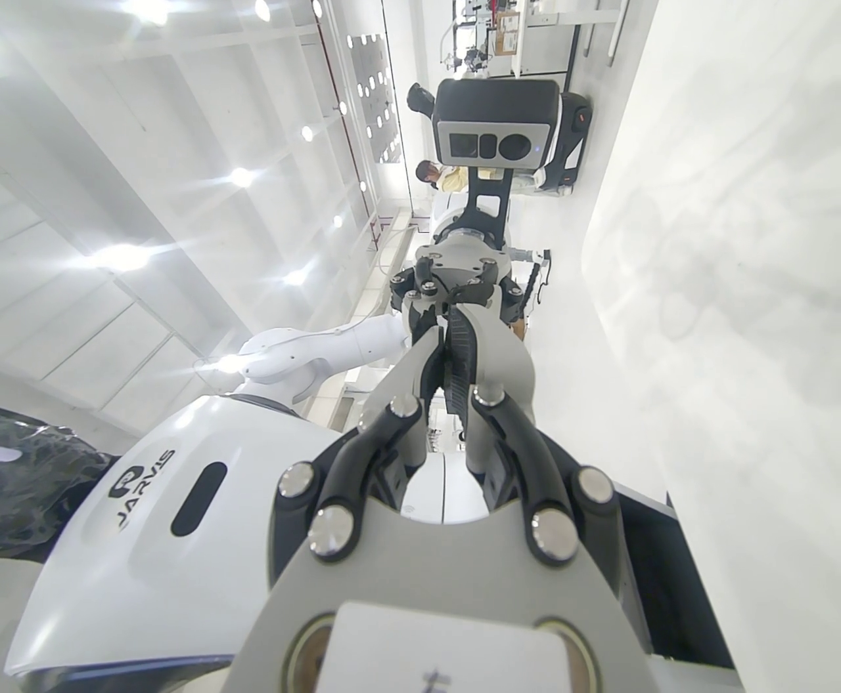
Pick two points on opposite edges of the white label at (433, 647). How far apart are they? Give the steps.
Actual span ≈ 3.6 cm
Edges: (328, 647), (564, 647)
Span in pixels = 564 - 328 = 236 px
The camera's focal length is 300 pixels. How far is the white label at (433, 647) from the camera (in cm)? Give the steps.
Distance = focal length * actual span / span in pixels = 300 * 3.6 / 236 = 4.6 cm
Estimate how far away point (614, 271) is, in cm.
39.5
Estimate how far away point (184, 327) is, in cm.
376.6
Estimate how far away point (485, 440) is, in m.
0.084
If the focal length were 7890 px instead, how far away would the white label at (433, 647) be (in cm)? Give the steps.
Distance = focal length * actual span / span in pixels = 7890 * 3.6 / 236 = 120.4 cm
